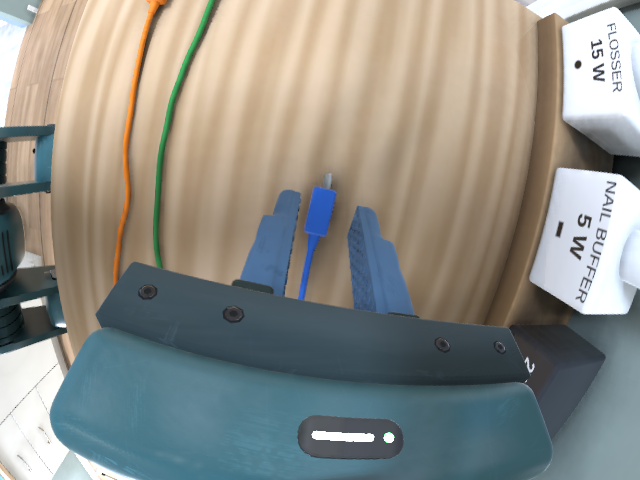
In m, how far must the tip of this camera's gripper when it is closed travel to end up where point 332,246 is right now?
0.035

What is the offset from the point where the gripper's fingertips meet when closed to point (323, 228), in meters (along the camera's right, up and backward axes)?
(-0.001, -0.007, -0.017)

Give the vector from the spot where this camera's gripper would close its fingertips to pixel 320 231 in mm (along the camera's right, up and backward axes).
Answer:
(-2, -8, -17)

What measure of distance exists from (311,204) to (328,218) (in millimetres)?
13

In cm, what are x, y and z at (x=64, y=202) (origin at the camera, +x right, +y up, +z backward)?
(-20.0, 2.9, -16.2)

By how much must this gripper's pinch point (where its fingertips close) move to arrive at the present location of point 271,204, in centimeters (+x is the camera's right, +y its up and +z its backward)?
(-3.2, 0.8, -2.1)

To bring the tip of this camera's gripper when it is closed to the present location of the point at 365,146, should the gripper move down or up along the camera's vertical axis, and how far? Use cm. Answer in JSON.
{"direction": "up", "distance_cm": 4.3}

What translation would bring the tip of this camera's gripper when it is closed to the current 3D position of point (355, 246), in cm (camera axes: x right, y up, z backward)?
(1.4, -1.7, 1.8)

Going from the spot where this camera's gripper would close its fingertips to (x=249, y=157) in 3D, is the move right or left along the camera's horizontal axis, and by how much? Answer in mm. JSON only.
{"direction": "left", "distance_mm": 45}

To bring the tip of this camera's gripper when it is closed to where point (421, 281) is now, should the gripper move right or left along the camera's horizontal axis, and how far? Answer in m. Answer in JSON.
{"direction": "right", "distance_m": 0.069}

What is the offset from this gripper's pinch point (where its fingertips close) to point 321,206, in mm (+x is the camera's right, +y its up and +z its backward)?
(-2, 6, -13)

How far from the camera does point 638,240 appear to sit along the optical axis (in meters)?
0.094

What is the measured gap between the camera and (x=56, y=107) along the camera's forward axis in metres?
0.838

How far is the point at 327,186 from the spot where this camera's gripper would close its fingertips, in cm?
2.2

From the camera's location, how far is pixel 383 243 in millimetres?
121

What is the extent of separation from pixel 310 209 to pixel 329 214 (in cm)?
1.1

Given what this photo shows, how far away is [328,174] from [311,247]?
0.045 metres

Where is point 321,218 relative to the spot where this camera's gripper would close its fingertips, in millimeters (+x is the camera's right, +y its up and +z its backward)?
(-2, -1, -15)

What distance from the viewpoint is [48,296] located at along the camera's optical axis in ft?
1.094

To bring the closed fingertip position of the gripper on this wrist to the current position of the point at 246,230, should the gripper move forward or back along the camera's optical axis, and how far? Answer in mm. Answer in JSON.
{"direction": "forward", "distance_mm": 24}
